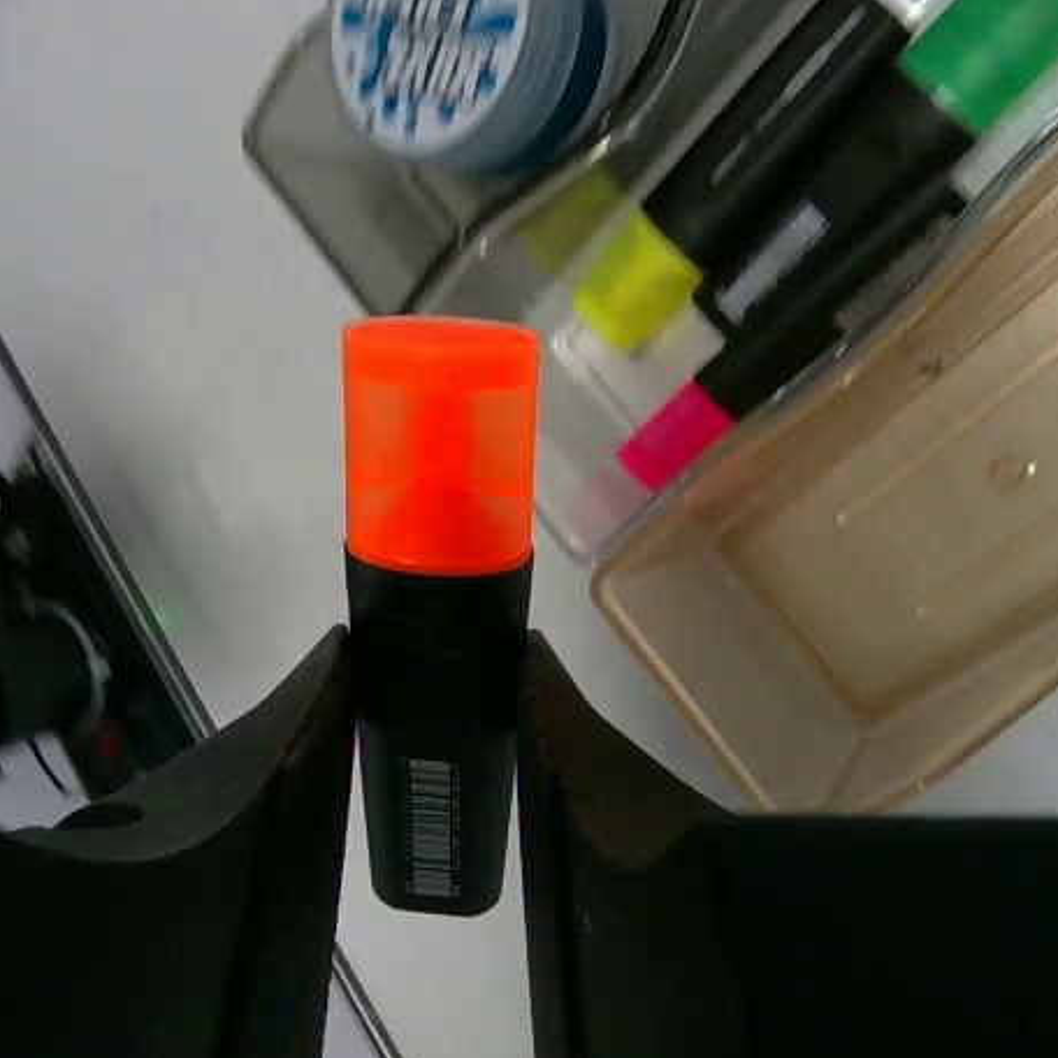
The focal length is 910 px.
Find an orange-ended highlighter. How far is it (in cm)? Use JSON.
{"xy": [441, 393], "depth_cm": 11.5}
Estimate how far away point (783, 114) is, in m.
0.223
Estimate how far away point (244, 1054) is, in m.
0.072
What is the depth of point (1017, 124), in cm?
20.9
